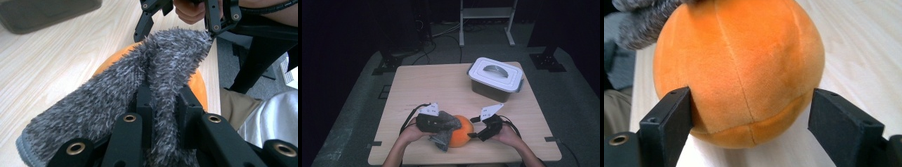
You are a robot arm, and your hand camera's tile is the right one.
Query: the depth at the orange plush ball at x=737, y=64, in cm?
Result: 10.0 centimeters
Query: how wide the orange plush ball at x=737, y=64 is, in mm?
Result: 97 millimeters
